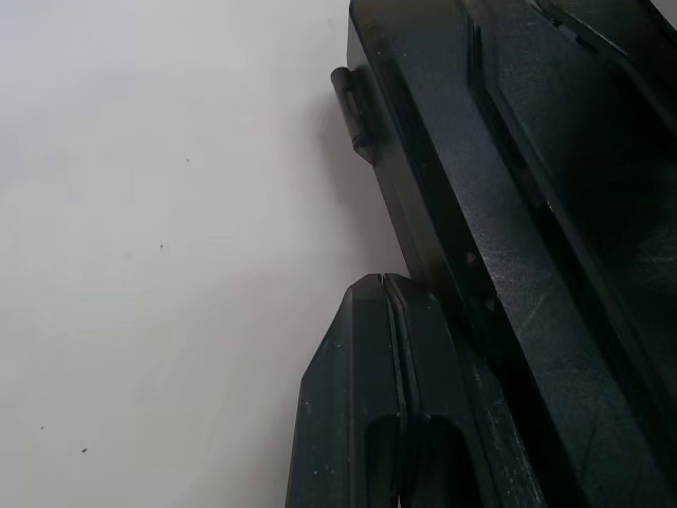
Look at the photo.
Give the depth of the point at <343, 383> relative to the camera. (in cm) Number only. 6
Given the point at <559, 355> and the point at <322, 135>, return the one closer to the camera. point at <559, 355>
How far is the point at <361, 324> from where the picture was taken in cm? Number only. 7
